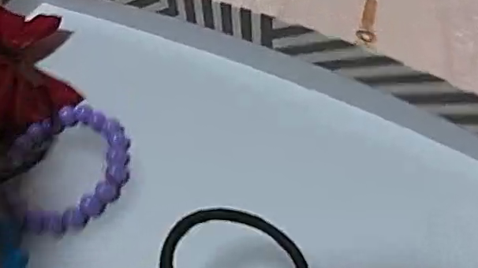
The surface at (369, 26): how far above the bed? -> 0.0 cm
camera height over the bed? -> 17.8 cm
